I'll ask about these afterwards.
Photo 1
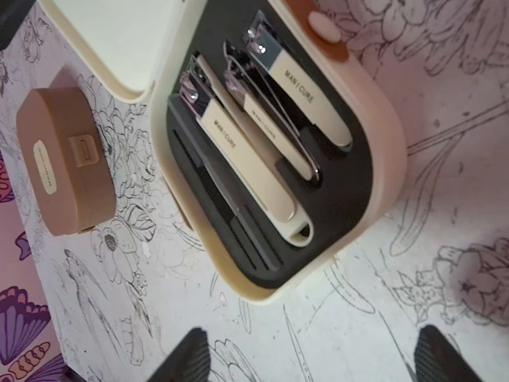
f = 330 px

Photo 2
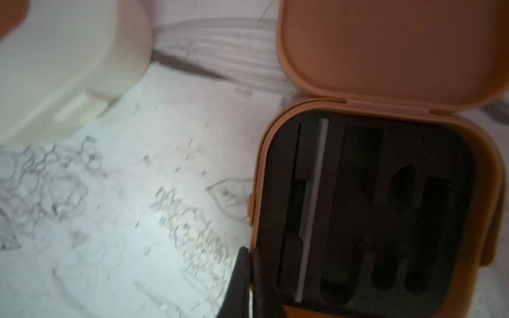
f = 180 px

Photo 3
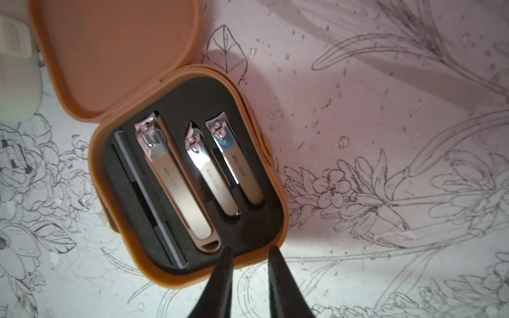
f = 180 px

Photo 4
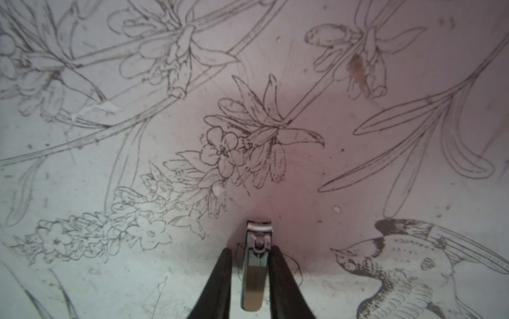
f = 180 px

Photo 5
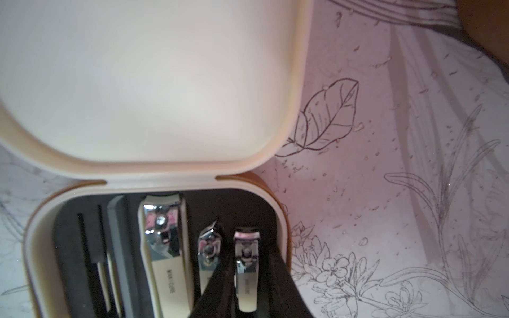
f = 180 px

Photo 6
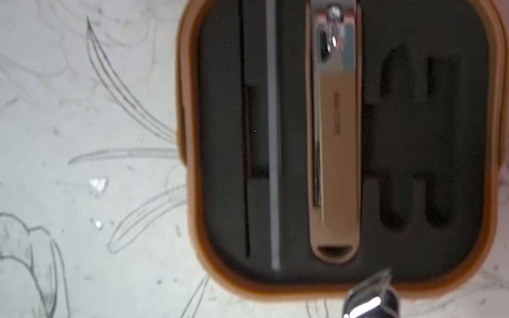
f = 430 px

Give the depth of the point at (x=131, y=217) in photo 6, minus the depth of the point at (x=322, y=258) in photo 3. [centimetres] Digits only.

6.6

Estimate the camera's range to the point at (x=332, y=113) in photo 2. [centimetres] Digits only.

9.5

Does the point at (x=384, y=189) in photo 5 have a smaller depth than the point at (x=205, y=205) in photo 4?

No

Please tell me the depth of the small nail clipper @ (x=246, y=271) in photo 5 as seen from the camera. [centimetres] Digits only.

8.5

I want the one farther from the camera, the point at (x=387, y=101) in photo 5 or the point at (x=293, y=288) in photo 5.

point at (x=387, y=101) in photo 5

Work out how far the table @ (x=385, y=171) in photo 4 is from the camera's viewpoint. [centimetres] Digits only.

8.4

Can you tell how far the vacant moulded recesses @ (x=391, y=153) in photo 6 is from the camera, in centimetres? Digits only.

14.5

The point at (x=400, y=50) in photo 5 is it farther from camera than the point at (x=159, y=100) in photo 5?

Yes

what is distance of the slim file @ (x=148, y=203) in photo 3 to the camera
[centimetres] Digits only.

10.9

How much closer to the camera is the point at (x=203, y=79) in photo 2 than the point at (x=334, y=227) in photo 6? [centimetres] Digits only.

4.6

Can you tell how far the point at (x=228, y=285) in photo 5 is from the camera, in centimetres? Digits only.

7.2

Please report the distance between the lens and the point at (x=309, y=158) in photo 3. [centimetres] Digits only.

10.6

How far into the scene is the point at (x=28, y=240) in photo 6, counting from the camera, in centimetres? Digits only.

18.6

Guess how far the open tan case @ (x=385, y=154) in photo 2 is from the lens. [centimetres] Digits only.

9.3

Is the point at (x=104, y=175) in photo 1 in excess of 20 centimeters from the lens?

Yes

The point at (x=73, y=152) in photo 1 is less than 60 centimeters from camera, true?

Yes

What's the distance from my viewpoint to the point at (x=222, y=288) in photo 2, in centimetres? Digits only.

11.4

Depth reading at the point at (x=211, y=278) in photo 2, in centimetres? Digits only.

11.4

